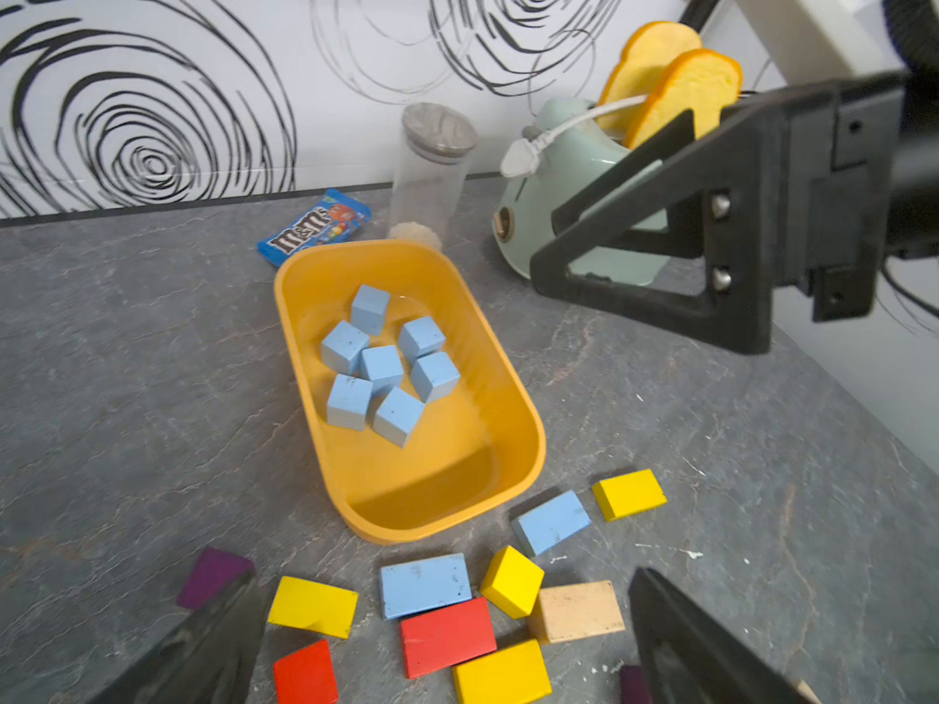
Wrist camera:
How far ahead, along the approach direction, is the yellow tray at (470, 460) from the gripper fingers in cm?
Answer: The yellow tray is 20.2 cm ahead.
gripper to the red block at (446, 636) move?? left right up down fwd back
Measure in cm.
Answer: Approximately 0.1 cm to the right, 18.0 cm down and 8.8 cm forward.
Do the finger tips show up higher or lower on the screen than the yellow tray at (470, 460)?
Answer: The finger tips are lower in the picture.
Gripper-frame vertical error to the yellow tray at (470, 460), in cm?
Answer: The gripper's vertical error to the yellow tray at (470, 460), expressed in its own frame, is 14.2 cm down.
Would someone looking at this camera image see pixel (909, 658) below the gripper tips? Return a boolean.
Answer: True.
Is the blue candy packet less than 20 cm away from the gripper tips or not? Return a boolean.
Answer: False
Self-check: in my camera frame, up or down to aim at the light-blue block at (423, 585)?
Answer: Direction: down.
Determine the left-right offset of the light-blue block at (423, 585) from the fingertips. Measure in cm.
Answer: 1.5 cm to the left, roughly.
